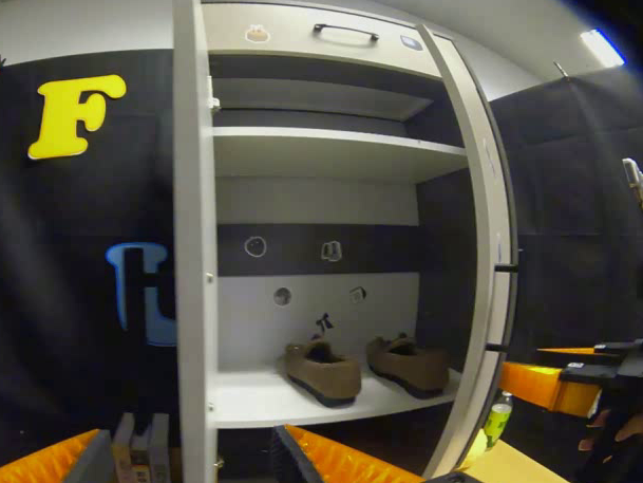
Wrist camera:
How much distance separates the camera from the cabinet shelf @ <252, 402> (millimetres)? 475
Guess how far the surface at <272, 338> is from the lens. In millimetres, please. 717
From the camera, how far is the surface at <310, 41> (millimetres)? 496
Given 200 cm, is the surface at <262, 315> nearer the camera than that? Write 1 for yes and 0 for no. 1
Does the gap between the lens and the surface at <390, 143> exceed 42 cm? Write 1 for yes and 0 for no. 1
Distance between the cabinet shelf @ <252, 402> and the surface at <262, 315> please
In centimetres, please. 26.2
